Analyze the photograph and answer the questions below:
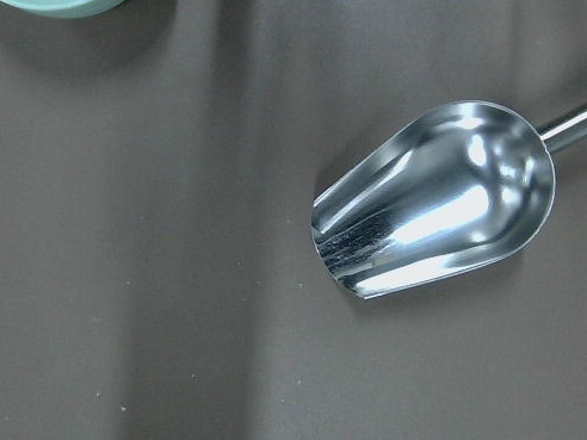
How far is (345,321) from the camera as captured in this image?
0.361 meters

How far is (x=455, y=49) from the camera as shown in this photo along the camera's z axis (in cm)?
36.5

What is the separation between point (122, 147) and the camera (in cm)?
37.3

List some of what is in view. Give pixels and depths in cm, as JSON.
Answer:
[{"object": "shiny metal scoop", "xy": [432, 197], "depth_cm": 34.1}]

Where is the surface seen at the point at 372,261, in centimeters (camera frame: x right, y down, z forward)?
(5.0, 2.7, 35.1)

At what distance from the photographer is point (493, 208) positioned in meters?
0.336

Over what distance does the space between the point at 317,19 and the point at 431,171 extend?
5.07 inches

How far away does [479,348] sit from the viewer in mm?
356

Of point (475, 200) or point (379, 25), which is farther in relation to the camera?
point (379, 25)

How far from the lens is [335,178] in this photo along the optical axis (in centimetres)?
36.6

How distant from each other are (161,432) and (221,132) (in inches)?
7.97

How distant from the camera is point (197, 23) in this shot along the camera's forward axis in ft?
1.230

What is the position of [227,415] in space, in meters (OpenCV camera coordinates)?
(-0.043, 0.129, 0.362)

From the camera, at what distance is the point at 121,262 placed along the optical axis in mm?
370

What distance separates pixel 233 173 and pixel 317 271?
0.086 metres

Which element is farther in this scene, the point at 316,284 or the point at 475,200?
the point at 316,284

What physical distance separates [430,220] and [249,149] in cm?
12.6
